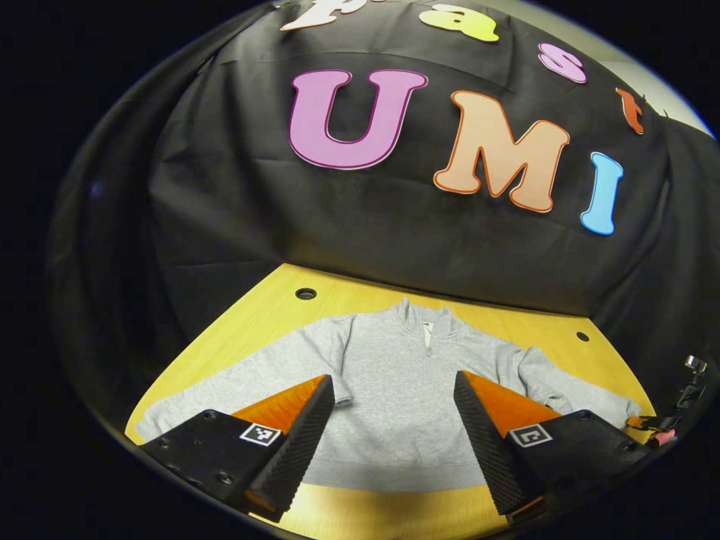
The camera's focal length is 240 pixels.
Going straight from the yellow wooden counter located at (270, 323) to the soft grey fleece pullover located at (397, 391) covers 28.8 cm.
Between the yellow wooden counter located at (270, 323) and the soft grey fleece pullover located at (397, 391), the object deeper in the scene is the yellow wooden counter.
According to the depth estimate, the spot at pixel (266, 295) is 54.6 cm from the camera.
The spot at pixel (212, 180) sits 52.8 cm from the camera.
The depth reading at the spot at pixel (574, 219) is 42.1 cm.
